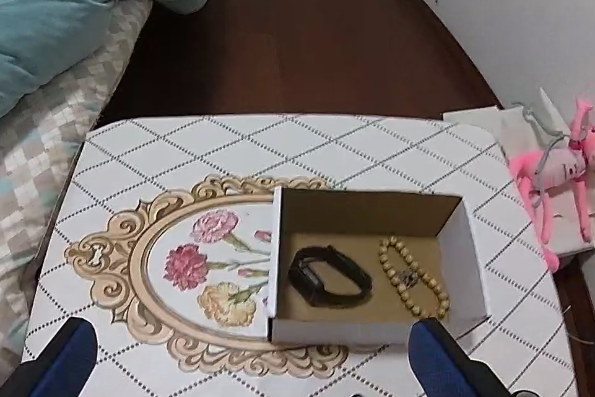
Prompt: Give your best guess for how wide the black wristband is.
Response: About 2.9 in, judging by the image.

Prompt: Camera distance of the cardboard box?
Response: Roughly 13.9 in from the viewpoint.

